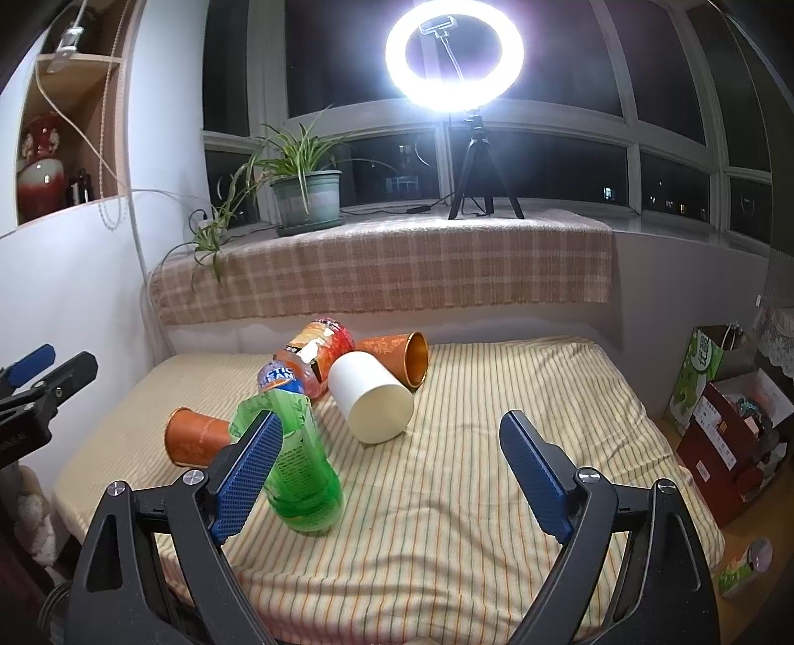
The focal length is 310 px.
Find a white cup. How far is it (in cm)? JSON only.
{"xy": [376, 406], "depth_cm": 29.4}
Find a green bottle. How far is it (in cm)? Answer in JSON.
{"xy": [301, 486], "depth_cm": 19.3}
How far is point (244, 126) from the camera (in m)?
0.938
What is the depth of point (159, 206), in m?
0.540
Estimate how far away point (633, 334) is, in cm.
46.2
